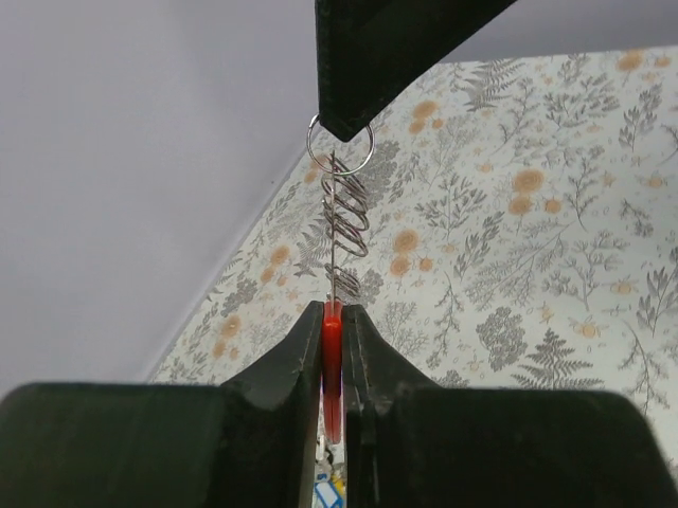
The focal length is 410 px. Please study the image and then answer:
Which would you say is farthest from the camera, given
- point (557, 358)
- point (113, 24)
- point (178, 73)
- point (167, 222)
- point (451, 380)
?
point (167, 222)

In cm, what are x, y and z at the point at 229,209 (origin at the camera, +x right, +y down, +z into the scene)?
(-21.8, -9.9, 79.9)

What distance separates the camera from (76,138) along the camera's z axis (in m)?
0.59

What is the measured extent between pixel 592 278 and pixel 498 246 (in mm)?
114

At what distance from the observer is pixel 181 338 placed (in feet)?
2.45

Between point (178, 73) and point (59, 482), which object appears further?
point (178, 73)

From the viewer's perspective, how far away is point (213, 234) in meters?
0.79

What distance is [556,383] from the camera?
16.09 inches

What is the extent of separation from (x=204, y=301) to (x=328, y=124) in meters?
0.69

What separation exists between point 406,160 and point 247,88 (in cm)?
32.9

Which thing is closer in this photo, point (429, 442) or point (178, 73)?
point (429, 442)

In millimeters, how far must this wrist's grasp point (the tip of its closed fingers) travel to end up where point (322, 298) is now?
476

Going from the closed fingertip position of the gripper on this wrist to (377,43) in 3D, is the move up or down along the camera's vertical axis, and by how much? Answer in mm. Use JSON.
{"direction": "up", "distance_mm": 81}

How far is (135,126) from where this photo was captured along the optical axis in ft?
2.10

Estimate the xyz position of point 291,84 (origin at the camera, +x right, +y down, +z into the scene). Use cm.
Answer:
(-10.0, -35.5, 82.7)

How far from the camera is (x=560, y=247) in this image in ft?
1.57

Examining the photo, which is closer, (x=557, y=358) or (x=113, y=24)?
(x=557, y=358)

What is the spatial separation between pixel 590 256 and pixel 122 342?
0.72m

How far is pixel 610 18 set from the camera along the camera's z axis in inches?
23.58

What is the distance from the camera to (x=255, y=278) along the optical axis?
0.73m

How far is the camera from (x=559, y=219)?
49.5 centimetres

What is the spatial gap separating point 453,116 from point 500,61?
0.431 feet

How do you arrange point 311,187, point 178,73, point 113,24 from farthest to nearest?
point 311,187
point 178,73
point 113,24

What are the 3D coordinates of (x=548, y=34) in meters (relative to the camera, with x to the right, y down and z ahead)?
(0.336, -0.367, 0.662)

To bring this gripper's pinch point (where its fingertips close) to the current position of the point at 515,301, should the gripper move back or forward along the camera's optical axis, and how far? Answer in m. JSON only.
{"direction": "forward", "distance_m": 0.323}

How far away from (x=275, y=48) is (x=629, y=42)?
23.02 inches

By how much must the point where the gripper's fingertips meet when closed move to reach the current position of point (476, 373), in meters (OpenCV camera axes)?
(0.153, 0.107, 0.304)
